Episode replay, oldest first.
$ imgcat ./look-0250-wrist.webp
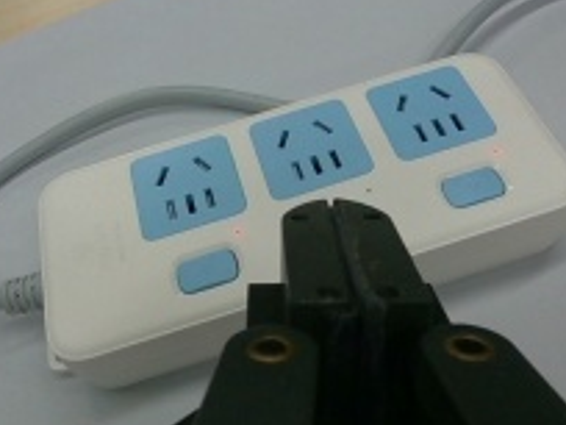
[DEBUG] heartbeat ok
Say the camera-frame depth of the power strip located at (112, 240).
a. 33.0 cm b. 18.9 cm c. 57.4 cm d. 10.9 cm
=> b
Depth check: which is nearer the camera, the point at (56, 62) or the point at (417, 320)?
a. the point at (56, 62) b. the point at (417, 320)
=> b
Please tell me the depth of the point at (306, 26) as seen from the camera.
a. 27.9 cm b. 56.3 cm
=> a
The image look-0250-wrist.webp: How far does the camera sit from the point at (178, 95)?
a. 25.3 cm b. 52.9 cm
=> a
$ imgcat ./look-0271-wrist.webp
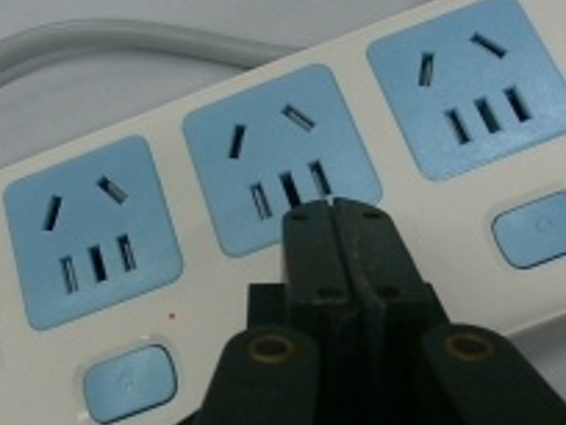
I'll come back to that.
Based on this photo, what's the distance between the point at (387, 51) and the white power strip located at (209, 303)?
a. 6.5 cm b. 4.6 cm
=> a
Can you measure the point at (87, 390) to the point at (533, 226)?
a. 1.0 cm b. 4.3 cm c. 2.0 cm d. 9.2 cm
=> d
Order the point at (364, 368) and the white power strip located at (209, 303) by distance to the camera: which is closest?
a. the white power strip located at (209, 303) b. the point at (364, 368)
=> b
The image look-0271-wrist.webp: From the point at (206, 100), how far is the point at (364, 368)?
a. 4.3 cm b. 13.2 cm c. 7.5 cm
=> c
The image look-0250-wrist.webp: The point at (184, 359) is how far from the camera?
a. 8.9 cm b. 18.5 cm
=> b
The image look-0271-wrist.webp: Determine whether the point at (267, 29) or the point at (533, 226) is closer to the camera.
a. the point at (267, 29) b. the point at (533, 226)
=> b
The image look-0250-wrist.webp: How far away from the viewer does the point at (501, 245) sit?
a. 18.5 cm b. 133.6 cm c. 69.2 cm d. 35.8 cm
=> a
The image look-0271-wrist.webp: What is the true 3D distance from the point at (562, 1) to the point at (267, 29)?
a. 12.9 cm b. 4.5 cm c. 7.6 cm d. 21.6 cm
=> c
